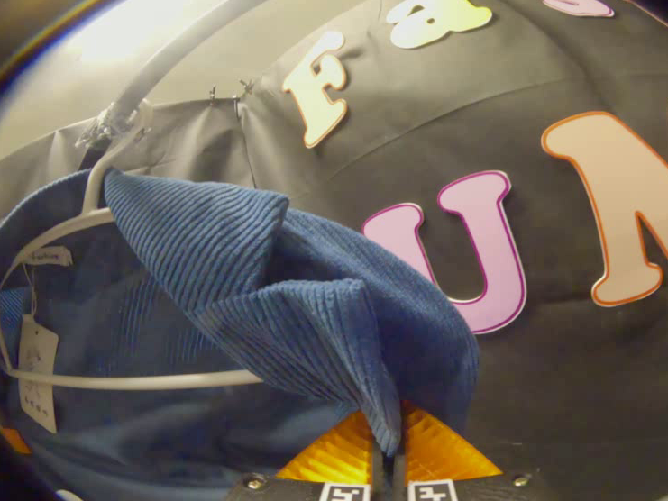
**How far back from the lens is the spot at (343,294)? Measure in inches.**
3.4 inches

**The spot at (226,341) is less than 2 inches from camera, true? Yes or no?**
no

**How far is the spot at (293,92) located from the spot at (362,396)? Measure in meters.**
0.868 meters

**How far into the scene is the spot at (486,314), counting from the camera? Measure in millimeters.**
405 millimeters

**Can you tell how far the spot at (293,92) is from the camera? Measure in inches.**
28.3 inches

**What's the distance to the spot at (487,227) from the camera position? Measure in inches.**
15.2 inches

